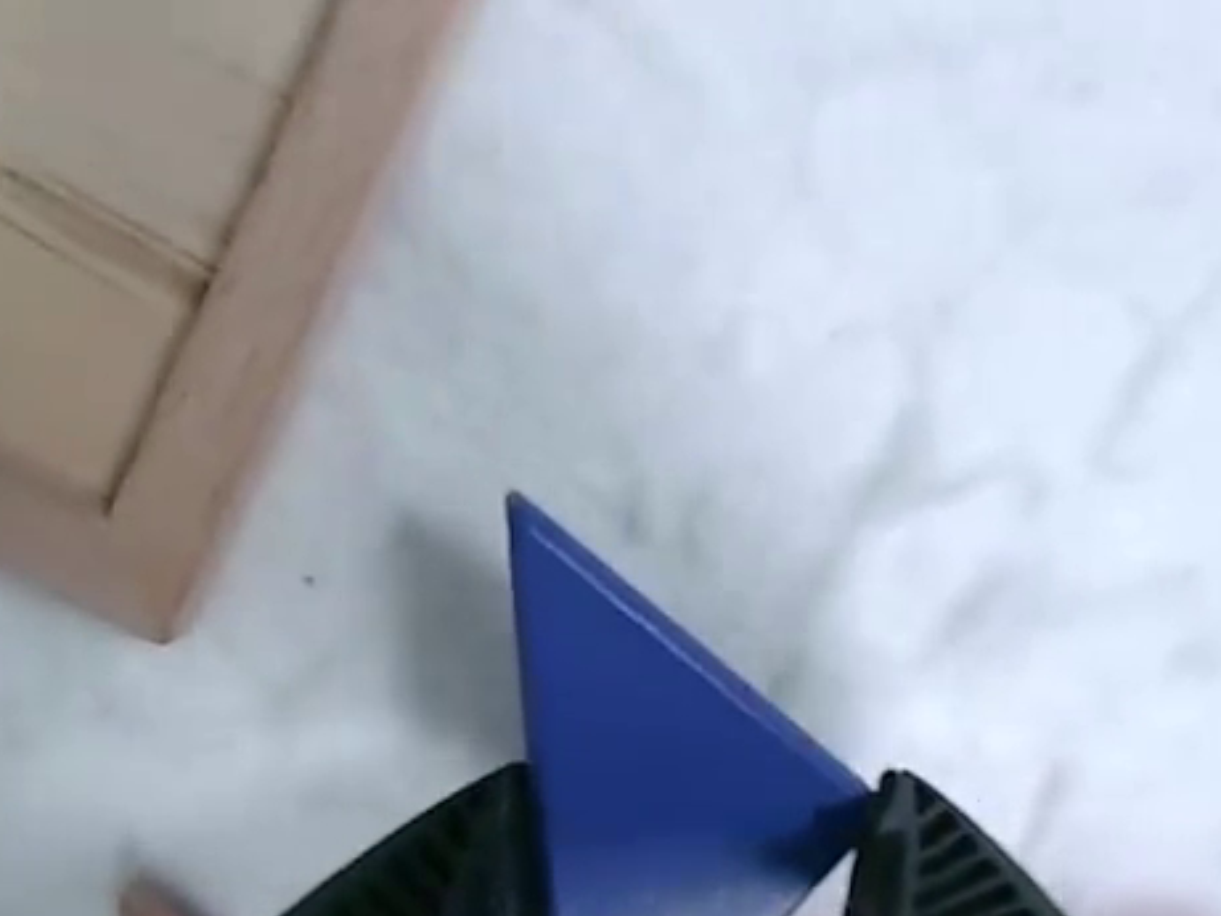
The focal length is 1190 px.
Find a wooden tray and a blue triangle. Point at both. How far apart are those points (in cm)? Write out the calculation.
Wooden tray: pixel (51, 223), depth ≈ 11.9 cm
Blue triangle: pixel (692, 811), depth ≈ 11.5 cm
Gap across the image ≈ 8.6 cm
Depth gap = 11.9 − 11.5 = 0.4 cm
Total distance = √(gap across the image² + depth gap²) = √(8.6² + 0.4²) = 8.6 cm
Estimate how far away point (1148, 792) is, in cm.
13.1
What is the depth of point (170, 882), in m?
0.139
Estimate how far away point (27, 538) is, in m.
0.123
